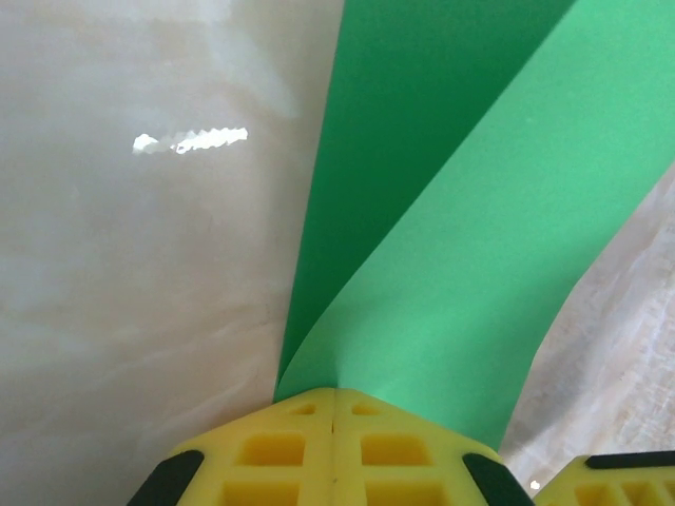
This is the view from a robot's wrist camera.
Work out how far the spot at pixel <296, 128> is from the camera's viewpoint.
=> 7 centimeters
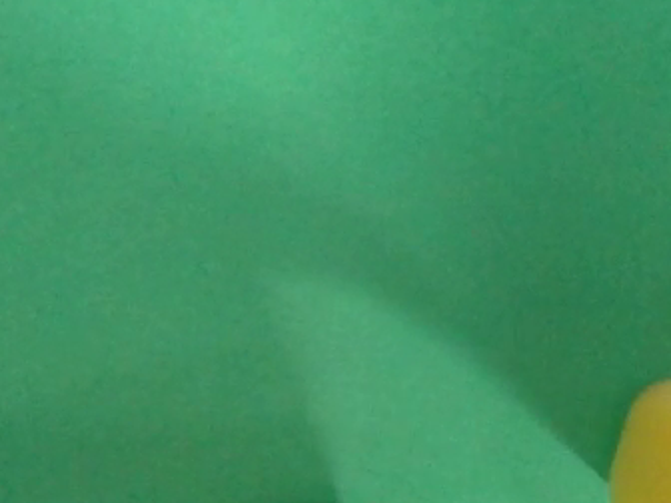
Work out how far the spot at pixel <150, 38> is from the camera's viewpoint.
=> 7 centimeters
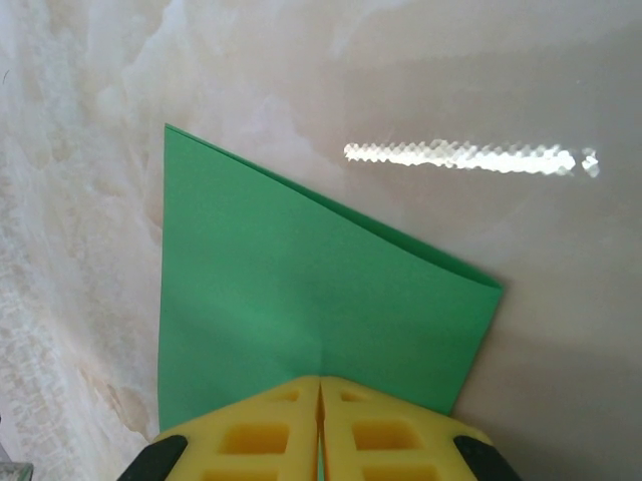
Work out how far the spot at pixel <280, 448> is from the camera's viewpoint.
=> 7 centimeters
